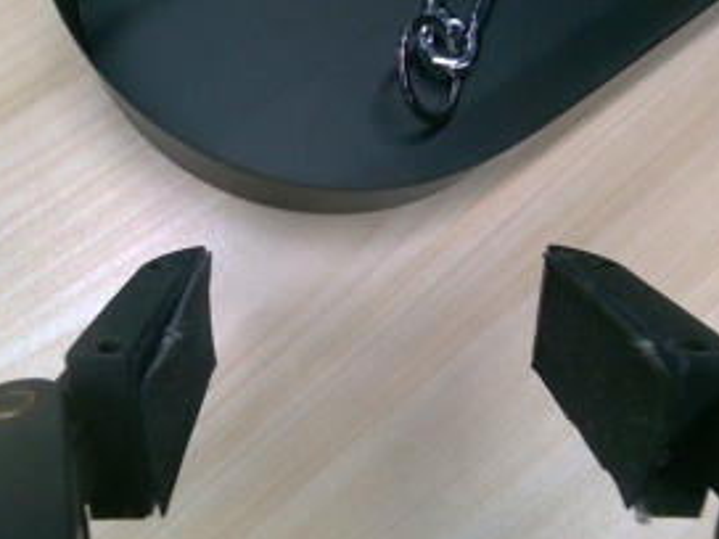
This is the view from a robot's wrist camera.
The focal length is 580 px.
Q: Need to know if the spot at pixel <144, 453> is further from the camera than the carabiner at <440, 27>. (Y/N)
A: N
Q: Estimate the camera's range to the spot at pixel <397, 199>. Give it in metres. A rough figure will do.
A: Close to 0.16 m.
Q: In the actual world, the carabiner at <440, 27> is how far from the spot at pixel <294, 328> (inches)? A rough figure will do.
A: roughly 4 in
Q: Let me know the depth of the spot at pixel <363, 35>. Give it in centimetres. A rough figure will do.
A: I'd estimate 17 cm.
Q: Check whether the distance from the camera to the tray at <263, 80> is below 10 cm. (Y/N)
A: N
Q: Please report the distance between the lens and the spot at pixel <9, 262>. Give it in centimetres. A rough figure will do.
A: It's 15 cm away.
